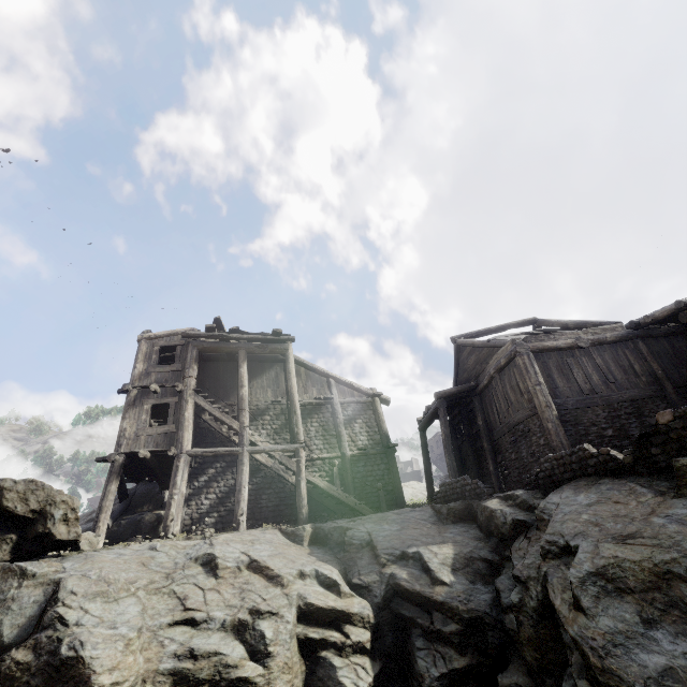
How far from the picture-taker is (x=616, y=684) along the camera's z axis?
14.3 feet

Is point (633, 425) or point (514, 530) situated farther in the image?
point (633, 425)

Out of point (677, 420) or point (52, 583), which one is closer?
point (677, 420)

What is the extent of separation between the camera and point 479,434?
18000mm

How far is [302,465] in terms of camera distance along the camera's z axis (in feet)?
47.3

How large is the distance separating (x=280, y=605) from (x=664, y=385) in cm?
1533

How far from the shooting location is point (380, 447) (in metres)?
18.2

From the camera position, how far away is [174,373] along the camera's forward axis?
15.4 m

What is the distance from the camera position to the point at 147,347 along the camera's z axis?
15.6 m

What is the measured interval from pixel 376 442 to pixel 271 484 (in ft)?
18.9

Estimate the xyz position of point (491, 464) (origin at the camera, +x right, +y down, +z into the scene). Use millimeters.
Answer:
(6929, 5669, 16125)

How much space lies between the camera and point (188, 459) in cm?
1350

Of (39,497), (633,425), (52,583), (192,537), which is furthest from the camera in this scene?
(633,425)

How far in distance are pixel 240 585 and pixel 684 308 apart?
1687 cm

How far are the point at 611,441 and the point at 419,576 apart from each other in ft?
27.3

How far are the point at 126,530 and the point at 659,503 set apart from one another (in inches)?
620

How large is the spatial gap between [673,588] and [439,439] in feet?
145

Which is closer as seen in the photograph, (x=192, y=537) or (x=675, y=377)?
(x=192, y=537)

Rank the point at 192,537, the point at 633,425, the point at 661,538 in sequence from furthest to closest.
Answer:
the point at 633,425
the point at 192,537
the point at 661,538

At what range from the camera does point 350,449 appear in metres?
17.6

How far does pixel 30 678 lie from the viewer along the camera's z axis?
573cm

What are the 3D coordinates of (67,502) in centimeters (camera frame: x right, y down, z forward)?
(-704, 406, 875)

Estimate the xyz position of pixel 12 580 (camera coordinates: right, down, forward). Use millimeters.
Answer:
(-6643, 4748, 6891)
